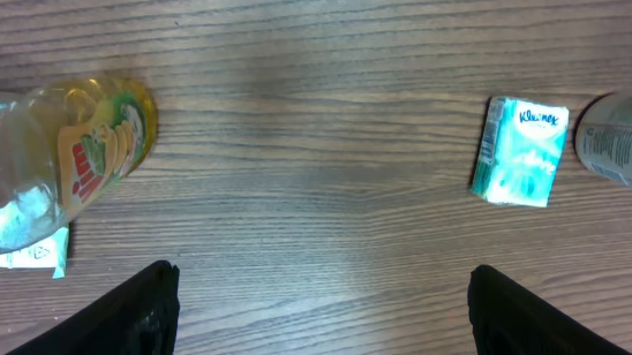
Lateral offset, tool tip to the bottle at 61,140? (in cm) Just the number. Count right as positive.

-10.7

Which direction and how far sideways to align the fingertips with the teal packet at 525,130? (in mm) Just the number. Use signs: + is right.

132

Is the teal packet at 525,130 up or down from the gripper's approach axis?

down

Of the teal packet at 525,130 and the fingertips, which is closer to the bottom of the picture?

The fingertips.

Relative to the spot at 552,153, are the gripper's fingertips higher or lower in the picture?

Lower.

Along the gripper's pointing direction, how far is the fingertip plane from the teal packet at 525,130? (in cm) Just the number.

16.8

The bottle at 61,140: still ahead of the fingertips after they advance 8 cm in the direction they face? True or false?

False.

